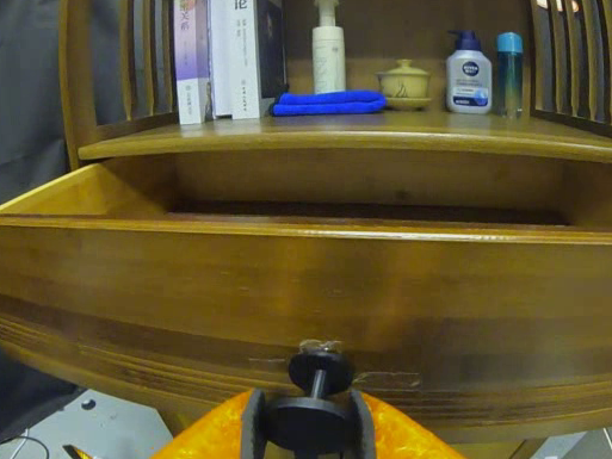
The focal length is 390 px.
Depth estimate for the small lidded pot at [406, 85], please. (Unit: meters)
About 0.475m.
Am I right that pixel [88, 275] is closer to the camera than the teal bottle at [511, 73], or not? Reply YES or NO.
YES
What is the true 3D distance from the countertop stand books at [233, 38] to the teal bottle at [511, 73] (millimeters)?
About 367mm apart.
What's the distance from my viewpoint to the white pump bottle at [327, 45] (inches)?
18.3in.
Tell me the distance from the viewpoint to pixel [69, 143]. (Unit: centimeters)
The camera is 32.0cm from pixel [69, 143].
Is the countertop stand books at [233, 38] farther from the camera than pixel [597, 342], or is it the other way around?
My answer is the countertop stand books at [233, 38].
